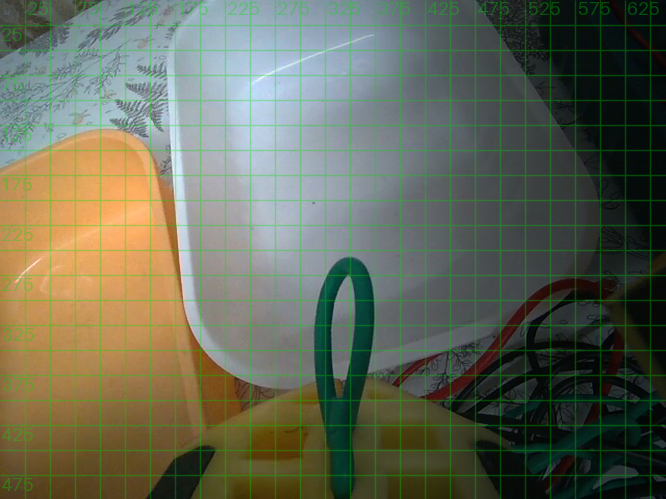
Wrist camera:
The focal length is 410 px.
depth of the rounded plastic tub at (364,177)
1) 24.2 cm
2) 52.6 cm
1
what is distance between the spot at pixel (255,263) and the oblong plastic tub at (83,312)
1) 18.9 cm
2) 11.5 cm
2
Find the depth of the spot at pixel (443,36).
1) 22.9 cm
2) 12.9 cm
1
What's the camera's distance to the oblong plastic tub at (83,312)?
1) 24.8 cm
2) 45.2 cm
1
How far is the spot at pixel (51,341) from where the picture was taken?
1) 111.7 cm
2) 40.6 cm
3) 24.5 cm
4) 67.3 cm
3
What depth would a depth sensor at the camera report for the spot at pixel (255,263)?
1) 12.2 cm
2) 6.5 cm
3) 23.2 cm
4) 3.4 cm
3
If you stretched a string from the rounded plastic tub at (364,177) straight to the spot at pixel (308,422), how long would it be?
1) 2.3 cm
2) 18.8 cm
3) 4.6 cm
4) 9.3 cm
2
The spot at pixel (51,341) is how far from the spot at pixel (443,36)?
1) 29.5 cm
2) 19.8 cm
1
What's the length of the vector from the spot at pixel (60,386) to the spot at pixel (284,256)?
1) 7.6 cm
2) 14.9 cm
2
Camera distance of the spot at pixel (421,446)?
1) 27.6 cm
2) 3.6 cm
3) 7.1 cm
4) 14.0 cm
3
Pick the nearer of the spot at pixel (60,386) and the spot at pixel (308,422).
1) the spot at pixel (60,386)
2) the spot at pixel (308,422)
2
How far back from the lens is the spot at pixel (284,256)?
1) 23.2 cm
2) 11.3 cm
1
